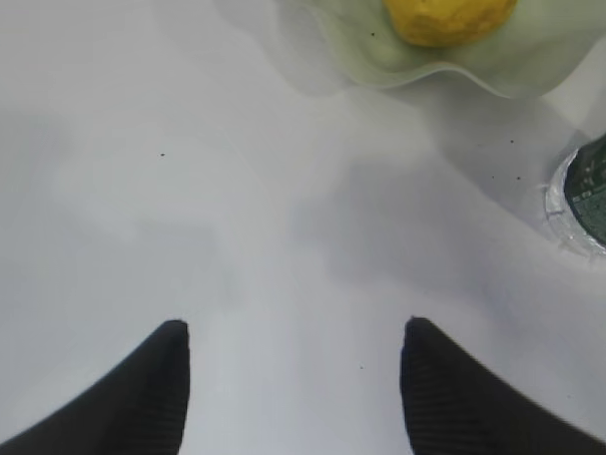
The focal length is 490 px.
Query: lateral offset of the pale green plate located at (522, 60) from the gripper fingers, in inches? A rough figure will do.
Result: right by 5
Query: State the distance between the gripper fingertips and the yellow pear. (in inches) A rough figure will do. Just the number.
Result: 8
Query: How much farther forward along the approach axis is the pale green plate than the fingertips, in inches? A rough figure will do. Just the number.
Result: 7
Query: Up or down in the image to point at the pale green plate?
Result: up
